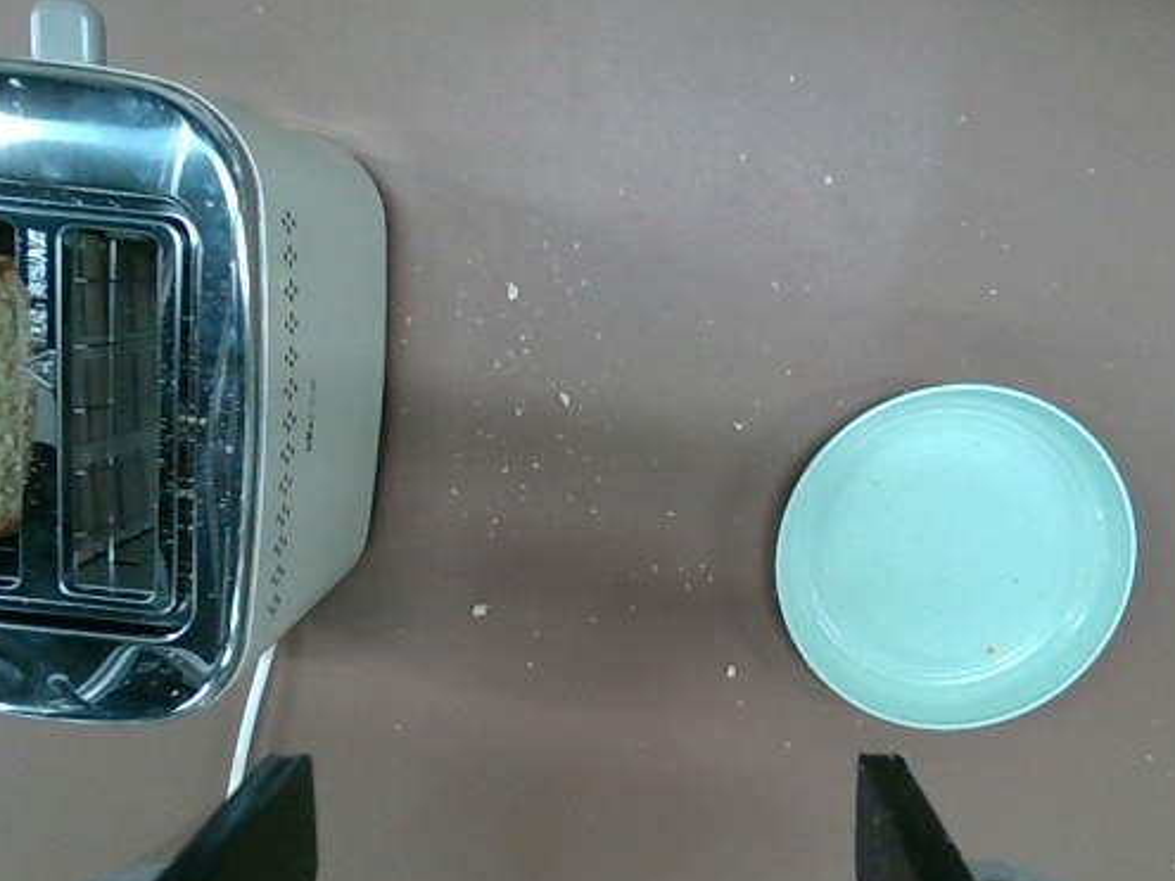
Q: To set a cup down as far from the toaster as possible, which side of the image should it go on, left or right?
A: right
Q: Pushing the toaster from its left side in the image, would it travel toward the edge or the middle of the photo?
A: the middle
